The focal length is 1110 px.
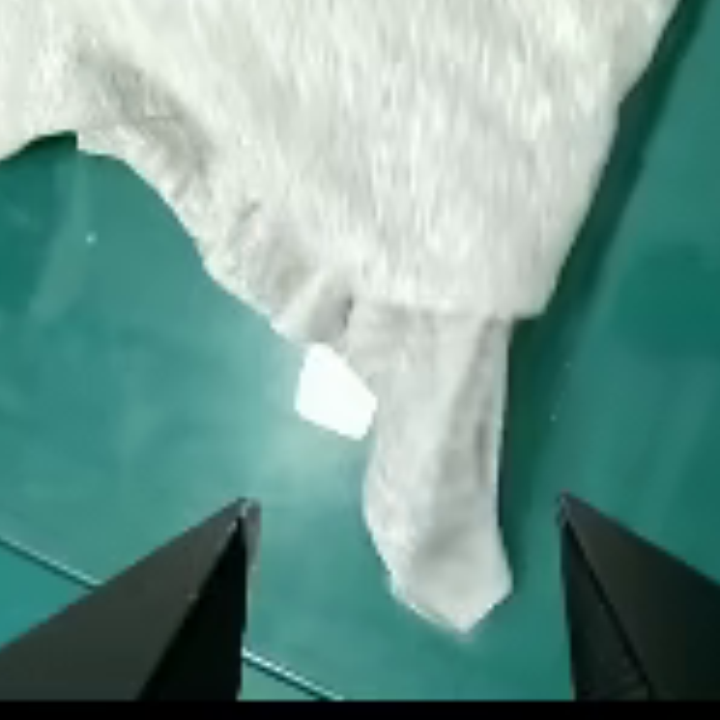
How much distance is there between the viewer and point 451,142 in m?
0.30

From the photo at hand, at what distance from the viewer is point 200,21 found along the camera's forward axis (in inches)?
12.12

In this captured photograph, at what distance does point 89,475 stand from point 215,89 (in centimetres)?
14.3

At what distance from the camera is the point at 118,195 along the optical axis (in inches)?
13.96

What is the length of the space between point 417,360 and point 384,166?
5.7cm

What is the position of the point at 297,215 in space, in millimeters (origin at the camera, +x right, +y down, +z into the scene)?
(-18, -42, 319)

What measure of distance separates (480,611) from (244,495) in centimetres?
8.5

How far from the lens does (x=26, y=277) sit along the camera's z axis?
0.37m

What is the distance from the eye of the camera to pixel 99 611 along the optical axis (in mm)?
126

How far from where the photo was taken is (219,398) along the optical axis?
0.36 meters

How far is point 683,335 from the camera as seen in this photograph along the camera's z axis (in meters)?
0.31

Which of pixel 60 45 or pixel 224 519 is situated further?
pixel 60 45

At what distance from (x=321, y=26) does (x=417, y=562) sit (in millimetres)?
157

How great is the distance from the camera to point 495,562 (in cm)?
32.9

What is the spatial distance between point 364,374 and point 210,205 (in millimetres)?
69

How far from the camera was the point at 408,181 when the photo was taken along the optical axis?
0.30 meters

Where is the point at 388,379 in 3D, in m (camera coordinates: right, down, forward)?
(0.009, 0.006, 0.328)

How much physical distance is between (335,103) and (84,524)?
0.571 ft

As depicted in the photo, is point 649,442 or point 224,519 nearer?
point 224,519

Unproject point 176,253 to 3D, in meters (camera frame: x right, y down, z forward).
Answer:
(-0.059, -0.034, 0.352)

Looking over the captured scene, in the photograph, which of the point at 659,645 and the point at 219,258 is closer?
the point at 659,645
